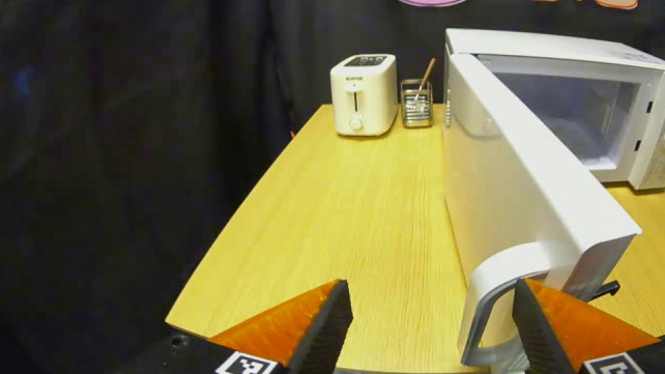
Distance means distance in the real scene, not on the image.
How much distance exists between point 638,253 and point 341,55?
82.4cm

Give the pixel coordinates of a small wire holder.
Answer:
(416, 104)

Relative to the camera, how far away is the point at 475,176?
0.251 m

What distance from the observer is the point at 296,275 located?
38.5 cm

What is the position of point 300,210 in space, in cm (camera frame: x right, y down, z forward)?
(-4.8, 4.0, 49.3)

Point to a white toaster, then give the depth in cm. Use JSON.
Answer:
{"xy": [364, 93], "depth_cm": 60.8}

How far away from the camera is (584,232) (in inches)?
3.81

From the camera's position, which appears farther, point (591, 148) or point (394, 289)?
point (591, 148)

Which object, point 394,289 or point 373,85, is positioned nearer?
point 394,289

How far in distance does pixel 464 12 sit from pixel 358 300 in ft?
2.436

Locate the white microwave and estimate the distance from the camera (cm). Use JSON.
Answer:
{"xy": [601, 97], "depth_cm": 39.8}

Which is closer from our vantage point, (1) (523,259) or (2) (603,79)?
(1) (523,259)

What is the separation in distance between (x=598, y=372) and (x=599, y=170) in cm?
50.4

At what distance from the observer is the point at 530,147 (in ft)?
0.498

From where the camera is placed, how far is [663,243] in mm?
274

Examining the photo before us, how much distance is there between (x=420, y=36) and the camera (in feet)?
2.384

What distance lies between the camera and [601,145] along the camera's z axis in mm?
422

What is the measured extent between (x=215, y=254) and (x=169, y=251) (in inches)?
9.94

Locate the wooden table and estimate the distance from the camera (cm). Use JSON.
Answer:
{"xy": [331, 233], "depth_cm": 44.2}

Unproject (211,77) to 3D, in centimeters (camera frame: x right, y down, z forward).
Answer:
(-27.9, -25.3, 65.9)

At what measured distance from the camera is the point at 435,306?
0.316 metres
